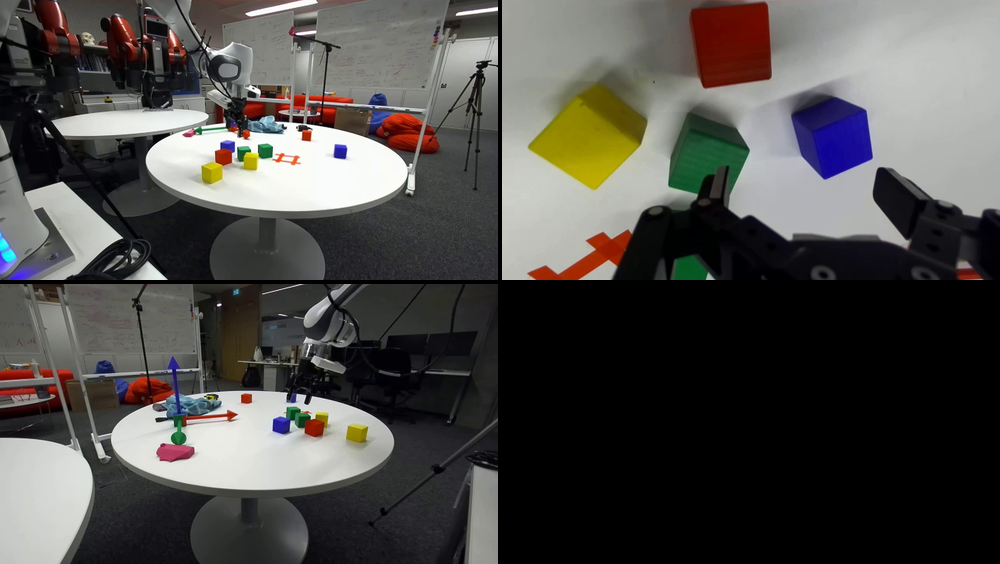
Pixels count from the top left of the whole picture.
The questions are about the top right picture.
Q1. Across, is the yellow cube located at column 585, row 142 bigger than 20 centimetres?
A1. No.

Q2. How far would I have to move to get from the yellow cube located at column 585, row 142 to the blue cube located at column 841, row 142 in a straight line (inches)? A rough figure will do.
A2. 8 inches.

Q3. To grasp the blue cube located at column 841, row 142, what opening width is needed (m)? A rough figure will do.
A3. 0.07 metres.

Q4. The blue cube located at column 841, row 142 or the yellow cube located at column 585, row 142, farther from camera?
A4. The blue cube.

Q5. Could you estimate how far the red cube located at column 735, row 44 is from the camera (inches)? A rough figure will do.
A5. 7 inches.

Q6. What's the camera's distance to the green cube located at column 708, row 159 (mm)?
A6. 201 millimetres.

